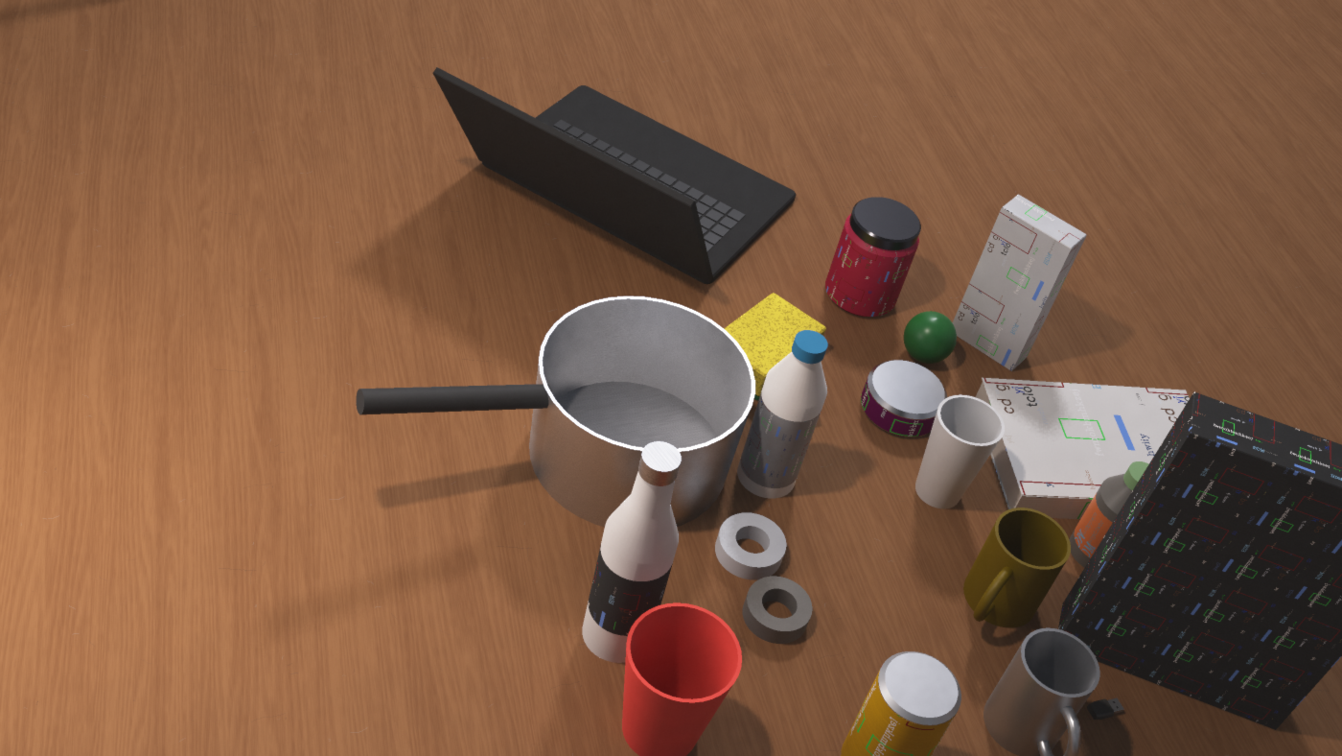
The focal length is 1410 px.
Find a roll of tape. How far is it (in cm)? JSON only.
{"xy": [743, 558], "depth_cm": 127.7}
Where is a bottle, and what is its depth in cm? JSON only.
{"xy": [634, 555], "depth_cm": 110.0}
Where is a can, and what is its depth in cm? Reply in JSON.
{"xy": [902, 398], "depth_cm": 144.1}
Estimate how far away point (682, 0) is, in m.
2.00
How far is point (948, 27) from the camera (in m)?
2.08
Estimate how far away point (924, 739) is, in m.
1.08
